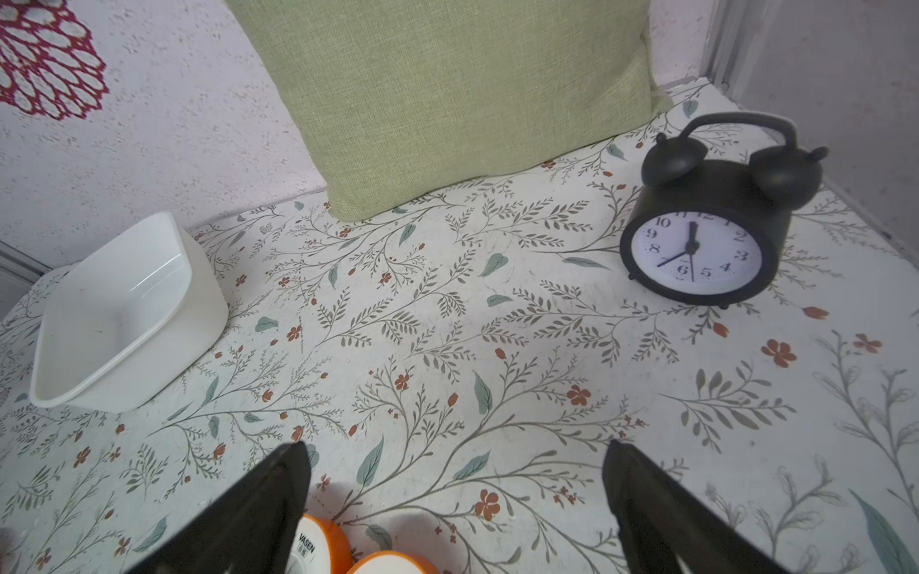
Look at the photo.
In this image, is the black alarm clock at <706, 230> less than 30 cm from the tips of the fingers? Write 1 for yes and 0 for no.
1
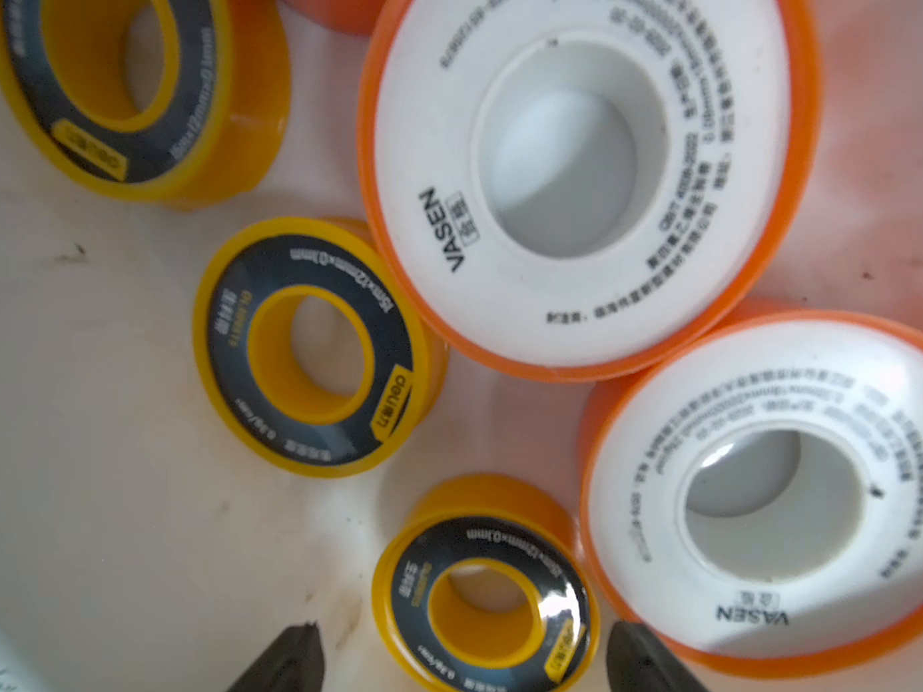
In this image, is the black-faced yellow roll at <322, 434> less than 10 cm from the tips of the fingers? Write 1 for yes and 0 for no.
1
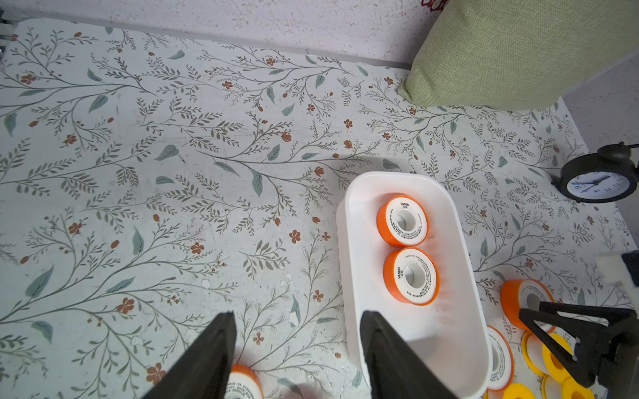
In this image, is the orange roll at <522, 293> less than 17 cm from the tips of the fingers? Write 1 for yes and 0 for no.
0
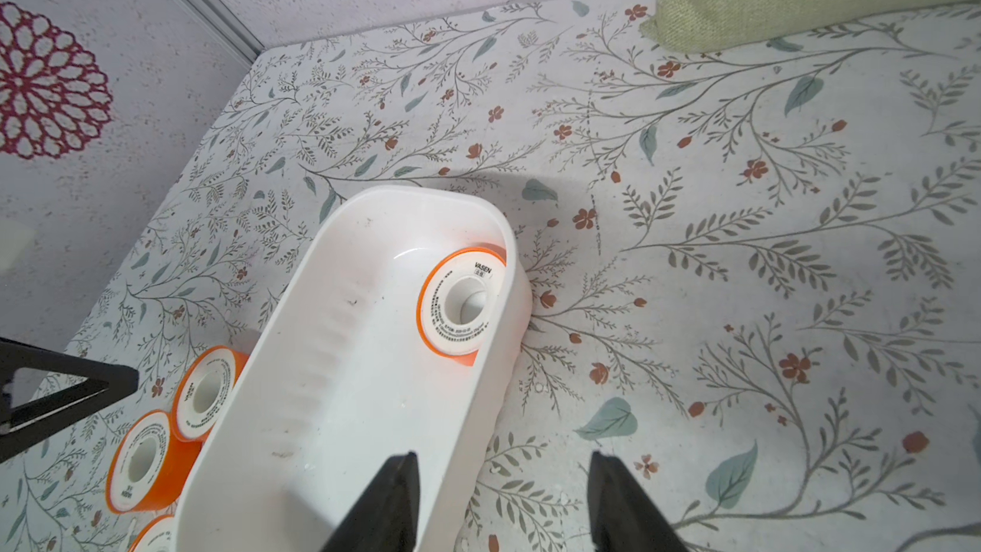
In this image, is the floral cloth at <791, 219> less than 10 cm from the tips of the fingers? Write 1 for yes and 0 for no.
0
